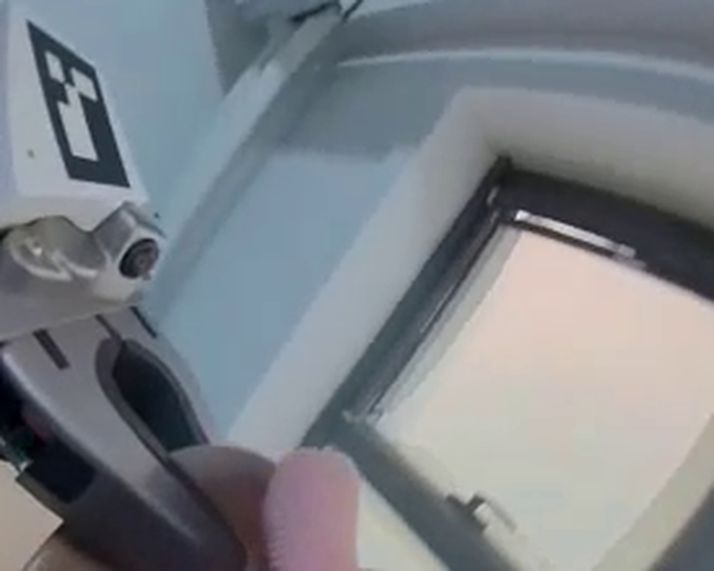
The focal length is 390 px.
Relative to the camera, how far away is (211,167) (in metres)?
1.250

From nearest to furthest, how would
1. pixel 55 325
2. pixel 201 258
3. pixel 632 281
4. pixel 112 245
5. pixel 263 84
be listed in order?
pixel 55 325
pixel 112 245
pixel 632 281
pixel 263 84
pixel 201 258

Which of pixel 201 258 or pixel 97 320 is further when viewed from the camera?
pixel 201 258

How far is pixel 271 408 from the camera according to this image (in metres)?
0.928

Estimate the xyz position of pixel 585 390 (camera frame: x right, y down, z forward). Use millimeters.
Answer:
(511, 212, 786)

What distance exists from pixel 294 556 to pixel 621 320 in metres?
0.954

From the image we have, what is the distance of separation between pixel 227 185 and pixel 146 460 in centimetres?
143.9

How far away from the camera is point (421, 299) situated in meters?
1.076

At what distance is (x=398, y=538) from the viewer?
81.7cm

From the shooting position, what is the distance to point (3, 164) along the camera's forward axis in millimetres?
75

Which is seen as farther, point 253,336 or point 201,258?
point 201,258

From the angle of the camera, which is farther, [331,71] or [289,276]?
[331,71]

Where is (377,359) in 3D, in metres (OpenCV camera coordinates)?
(0.059, 0.201, 1.062)

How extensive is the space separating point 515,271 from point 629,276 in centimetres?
28.5

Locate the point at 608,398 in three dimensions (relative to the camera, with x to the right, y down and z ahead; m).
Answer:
(0.550, 0.219, 0.750)

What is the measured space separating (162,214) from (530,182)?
113.7 centimetres

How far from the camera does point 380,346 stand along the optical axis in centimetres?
107.0

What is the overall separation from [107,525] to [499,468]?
89.8 cm

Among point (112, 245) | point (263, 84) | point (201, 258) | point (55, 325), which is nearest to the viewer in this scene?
point (55, 325)

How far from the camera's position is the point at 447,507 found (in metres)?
0.797

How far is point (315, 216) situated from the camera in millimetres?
1072

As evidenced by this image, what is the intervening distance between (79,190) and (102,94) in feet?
0.222

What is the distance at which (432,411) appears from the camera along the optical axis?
0.978 metres
